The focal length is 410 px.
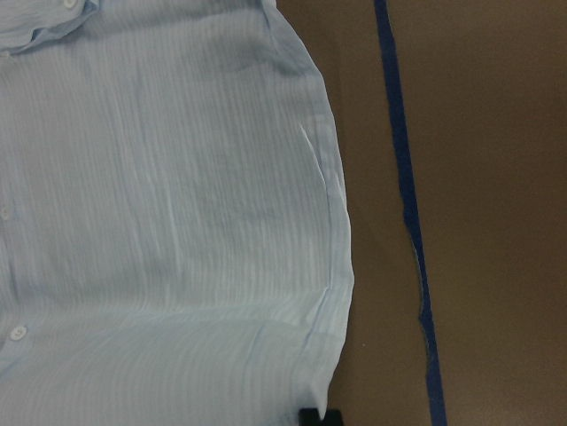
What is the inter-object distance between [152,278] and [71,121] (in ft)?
0.467

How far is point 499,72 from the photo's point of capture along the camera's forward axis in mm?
252

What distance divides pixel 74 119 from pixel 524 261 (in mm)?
343

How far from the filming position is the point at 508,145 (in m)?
0.254

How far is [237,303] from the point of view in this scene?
30.3cm

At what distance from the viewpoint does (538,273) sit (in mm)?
255

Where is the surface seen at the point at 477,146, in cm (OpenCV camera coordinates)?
(12.2, -4.1, 25.8)

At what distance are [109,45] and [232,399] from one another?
272 millimetres

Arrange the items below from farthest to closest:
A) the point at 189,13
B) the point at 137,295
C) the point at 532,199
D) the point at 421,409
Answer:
1. the point at 137,295
2. the point at 189,13
3. the point at 421,409
4. the point at 532,199

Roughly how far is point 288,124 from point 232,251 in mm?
100

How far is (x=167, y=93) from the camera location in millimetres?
307

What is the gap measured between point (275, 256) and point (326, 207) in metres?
0.051

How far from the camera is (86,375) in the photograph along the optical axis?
0.857 ft

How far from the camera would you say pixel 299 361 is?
206mm

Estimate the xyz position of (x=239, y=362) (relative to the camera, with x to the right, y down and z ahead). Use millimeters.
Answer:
(-24, 81, 219)

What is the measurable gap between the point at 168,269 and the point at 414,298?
18.1cm

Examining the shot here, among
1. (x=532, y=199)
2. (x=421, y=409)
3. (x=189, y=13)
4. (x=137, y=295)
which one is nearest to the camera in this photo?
(x=532, y=199)

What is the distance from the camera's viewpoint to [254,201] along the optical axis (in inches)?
11.66

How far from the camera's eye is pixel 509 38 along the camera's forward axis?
25.0 centimetres

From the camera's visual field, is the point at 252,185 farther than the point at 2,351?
No

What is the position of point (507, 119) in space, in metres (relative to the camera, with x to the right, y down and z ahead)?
(0.138, -0.057, 0.253)

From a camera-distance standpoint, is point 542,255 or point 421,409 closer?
point 542,255

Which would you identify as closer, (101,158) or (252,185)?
(252,185)
